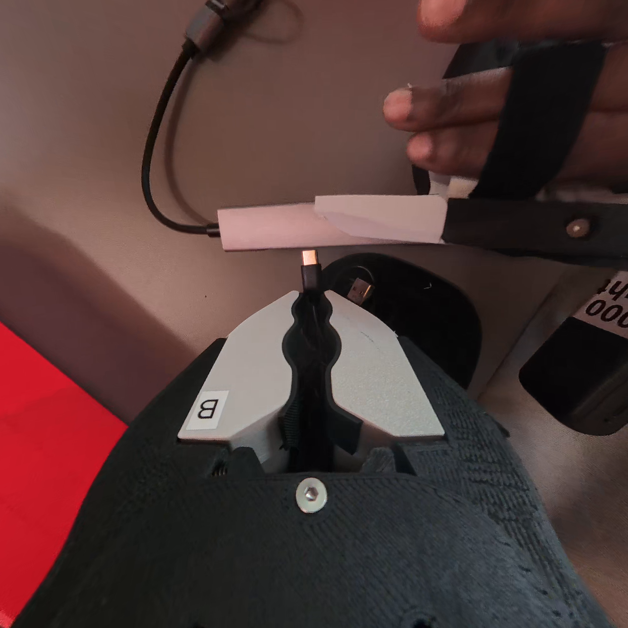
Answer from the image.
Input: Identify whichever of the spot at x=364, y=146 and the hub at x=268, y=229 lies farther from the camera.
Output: the spot at x=364, y=146
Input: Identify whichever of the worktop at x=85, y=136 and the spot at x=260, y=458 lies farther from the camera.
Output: the worktop at x=85, y=136
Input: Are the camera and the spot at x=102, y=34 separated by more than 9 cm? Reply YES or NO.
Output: YES
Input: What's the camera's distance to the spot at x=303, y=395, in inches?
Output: 6.6 in
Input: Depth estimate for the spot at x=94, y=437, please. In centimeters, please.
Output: 15.6 cm
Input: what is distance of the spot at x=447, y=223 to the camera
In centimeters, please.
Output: 9.2 cm
